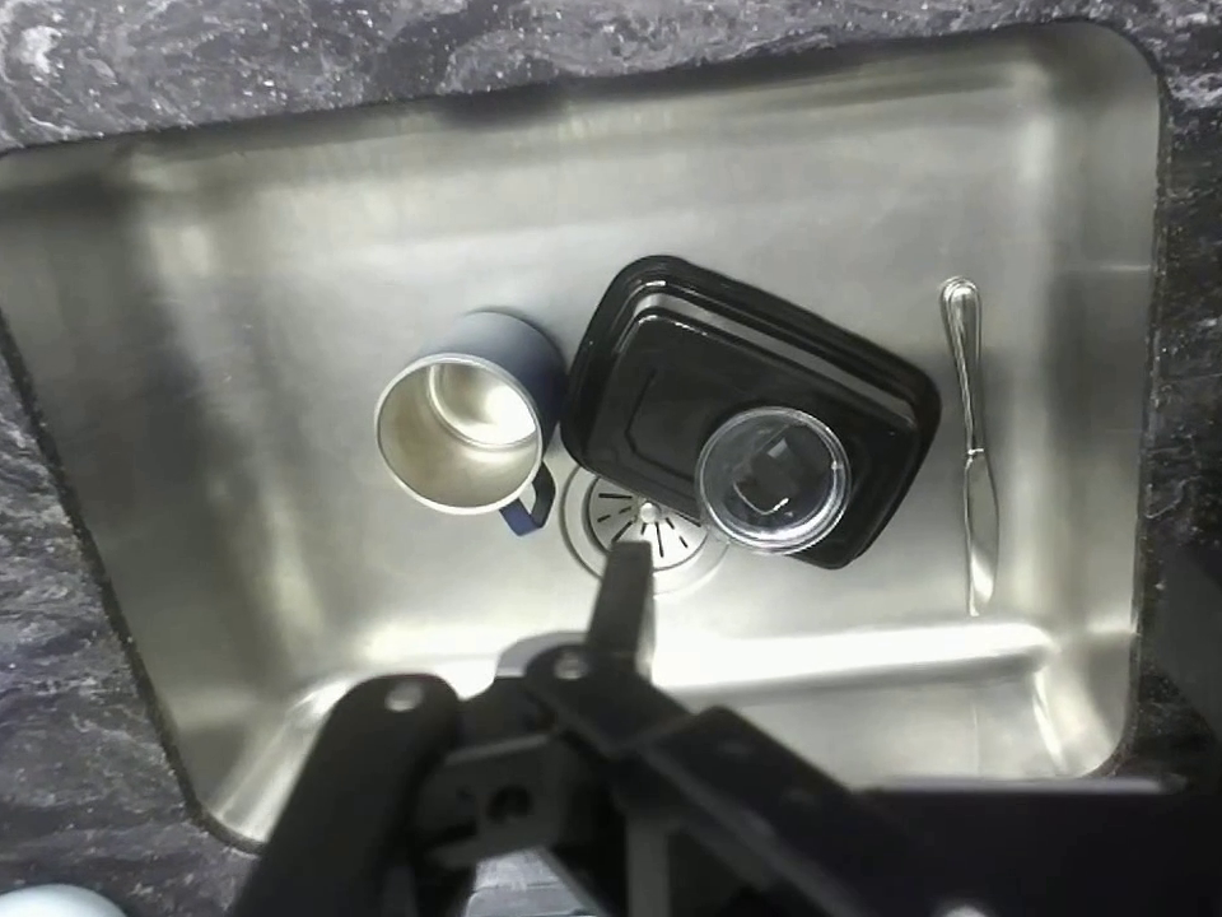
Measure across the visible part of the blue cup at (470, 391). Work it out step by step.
Actual size ≈ 11.6 cm
Opposite edges: (449, 512), (485, 312)
Size in the image = √((485 − 449)² + (512 − 312)²) = 203 px
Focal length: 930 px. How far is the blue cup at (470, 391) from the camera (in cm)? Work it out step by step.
Depth = focal length × actual size ÷ size in the image = 930 × 11.6 ÷ 203 = 53.1 cm
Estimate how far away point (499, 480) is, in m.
0.530
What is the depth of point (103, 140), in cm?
39.3
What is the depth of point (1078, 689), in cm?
56.8
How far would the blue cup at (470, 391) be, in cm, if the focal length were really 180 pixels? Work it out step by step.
Depth = focal length × actual size ÷ size in the image = 180 × 11.6 ÷ 203 = 10.3 cm
